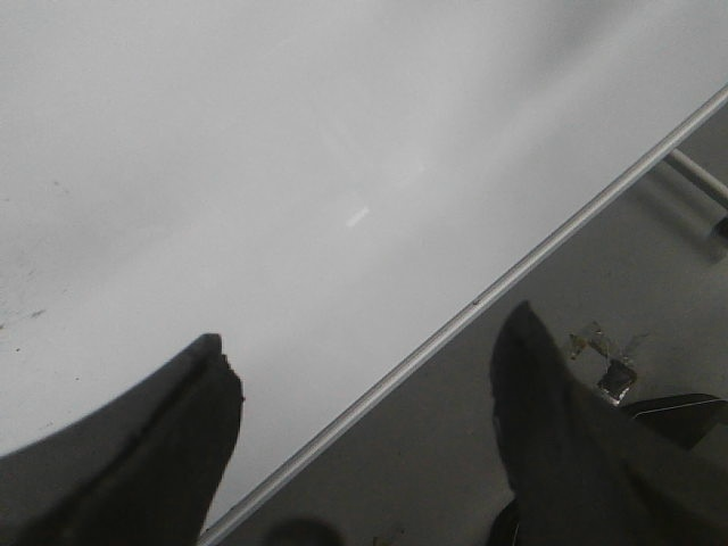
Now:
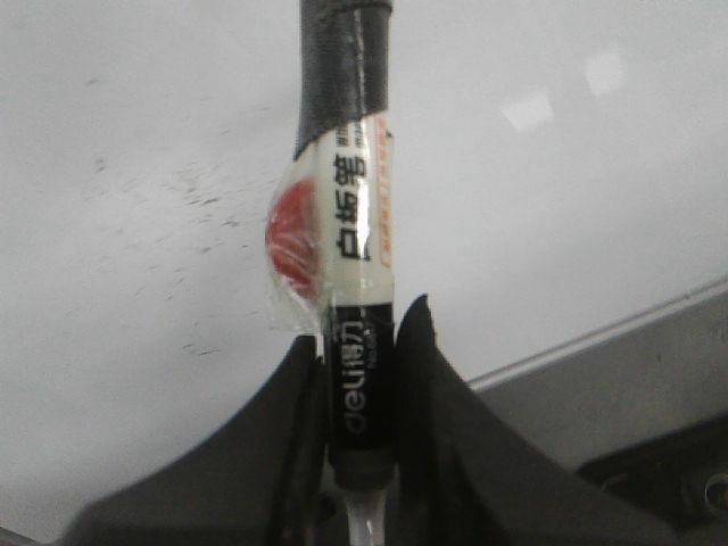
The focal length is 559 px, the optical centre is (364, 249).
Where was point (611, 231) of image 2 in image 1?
[375, 259]
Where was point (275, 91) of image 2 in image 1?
[1, 184]
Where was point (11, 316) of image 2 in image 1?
out of view
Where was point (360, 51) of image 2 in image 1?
out of view
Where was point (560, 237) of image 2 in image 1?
[333, 273]
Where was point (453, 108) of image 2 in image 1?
[187, 173]
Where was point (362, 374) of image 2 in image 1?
moved
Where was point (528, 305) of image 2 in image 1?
[332, 346]
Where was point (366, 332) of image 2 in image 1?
moved
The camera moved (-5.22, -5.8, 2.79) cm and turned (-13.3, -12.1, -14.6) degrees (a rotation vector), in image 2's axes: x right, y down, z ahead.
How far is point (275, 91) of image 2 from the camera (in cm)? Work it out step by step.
Same point in image 1: (1, 184)
Lens distortion: small
With the camera's turn undone = (1, 184) rotated by (13.3, 12.1, 14.6) degrees = (173, -13)
Shift in y = -13 - 91 = -104 px
Pixels from centre = -13 - 249 = -262 px
Depth = (focal length × move down - pixels from centre × move ahead) / shift = (559 × (-5.8) - (-262) × 2.79) / (-104) = (-3242.2 - (-730.98)) / (-104) = -2511.22 / (-104) = 24.1 cm
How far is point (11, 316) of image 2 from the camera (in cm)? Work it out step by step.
Same point in image 1: out of view, so can't triangulate
Depth by eye ≈ 30.2 cm
